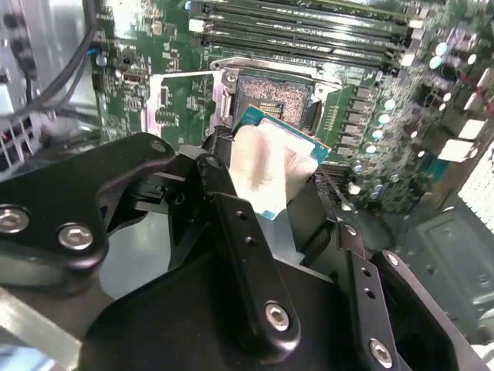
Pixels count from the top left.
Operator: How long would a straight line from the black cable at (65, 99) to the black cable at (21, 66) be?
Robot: About 0.038 meters, straight-line.
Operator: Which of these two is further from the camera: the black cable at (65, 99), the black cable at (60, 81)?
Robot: The black cable at (65, 99), it's more distant.
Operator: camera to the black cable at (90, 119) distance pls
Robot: Approximately 0.276 meters.
